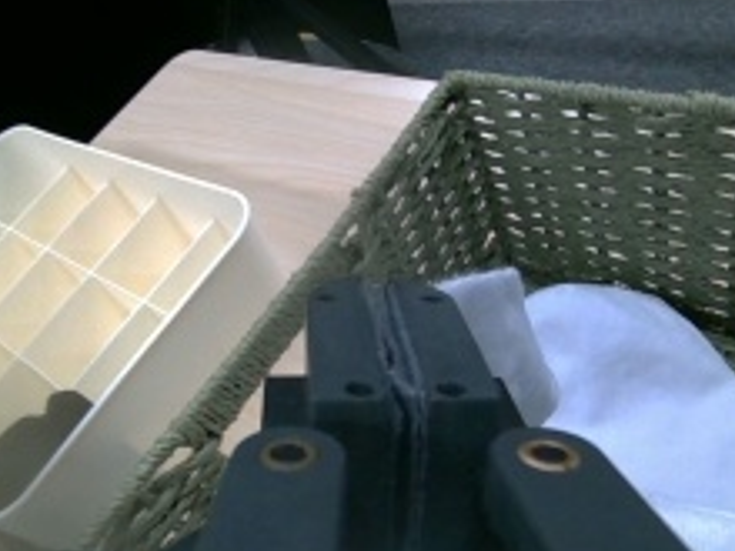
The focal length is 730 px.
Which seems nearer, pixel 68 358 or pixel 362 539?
pixel 362 539

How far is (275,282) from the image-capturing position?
1.255 ft

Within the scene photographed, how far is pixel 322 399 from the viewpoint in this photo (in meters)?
0.079

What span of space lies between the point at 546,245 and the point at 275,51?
147.3cm

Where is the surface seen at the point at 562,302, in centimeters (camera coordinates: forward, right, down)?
(30.7, 8.0, 1.1)

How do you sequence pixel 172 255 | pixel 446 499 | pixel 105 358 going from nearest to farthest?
pixel 446 499
pixel 105 358
pixel 172 255

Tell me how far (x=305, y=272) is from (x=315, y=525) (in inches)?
7.95

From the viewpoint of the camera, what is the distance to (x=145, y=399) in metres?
0.331

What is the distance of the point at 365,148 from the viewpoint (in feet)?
1.567

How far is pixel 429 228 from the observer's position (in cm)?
30.8

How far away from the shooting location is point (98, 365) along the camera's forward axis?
14.74 inches

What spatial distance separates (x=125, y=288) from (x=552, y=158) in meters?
0.238

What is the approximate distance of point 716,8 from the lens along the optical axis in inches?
55.34

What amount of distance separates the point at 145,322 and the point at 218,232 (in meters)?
0.066

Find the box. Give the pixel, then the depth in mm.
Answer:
[38,295], 447 mm

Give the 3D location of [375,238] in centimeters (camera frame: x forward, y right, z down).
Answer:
(28.3, 0.2, -1.4)

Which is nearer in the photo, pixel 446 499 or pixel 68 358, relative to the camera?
pixel 446 499

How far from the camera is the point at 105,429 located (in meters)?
0.316
